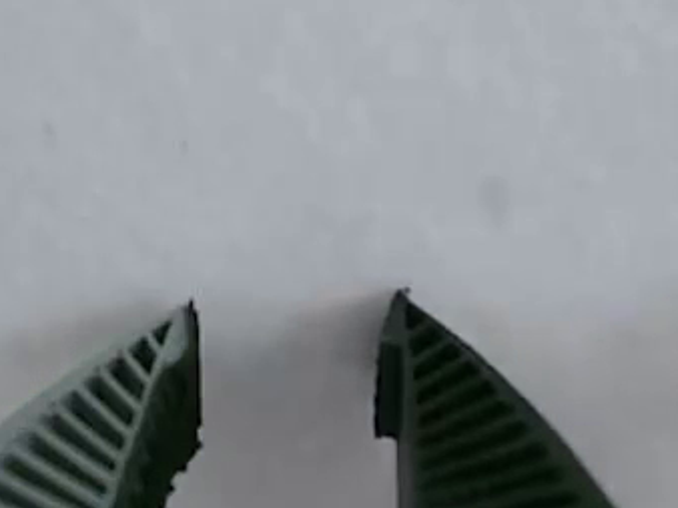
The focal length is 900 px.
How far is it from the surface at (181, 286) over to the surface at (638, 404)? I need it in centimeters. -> 6.6 centimeters.
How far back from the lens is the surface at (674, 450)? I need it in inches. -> 5.3 inches.
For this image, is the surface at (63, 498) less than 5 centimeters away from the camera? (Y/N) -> N.
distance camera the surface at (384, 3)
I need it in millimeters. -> 117 millimeters.
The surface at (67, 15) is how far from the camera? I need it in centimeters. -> 11.5 centimeters.
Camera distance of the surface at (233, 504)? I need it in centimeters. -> 13.4 centimeters.
